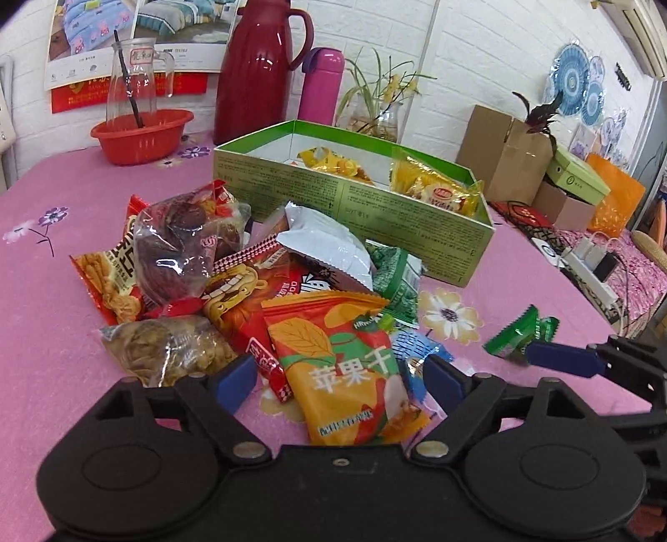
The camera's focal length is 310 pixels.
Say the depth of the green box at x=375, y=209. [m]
The depth is 0.261 m.
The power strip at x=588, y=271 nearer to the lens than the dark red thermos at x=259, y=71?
no
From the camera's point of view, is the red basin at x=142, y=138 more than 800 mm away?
no
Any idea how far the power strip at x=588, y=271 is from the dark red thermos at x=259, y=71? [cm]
About 79.4 cm, straight-line.
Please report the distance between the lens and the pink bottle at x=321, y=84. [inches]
About 16.9 in.
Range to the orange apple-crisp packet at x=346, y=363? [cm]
15.7 cm from the camera.
